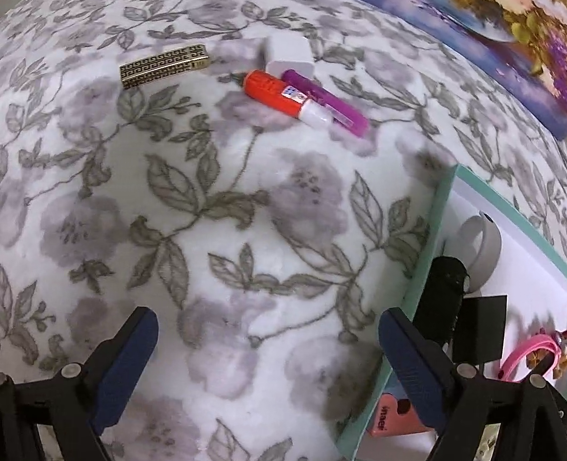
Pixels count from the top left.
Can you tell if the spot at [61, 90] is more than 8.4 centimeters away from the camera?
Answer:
yes
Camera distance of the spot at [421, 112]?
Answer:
25.2 centimeters
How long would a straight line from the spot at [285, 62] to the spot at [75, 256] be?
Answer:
22.1 centimeters
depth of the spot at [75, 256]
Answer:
16.2 centimeters
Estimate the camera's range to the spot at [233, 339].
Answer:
16.6 centimeters
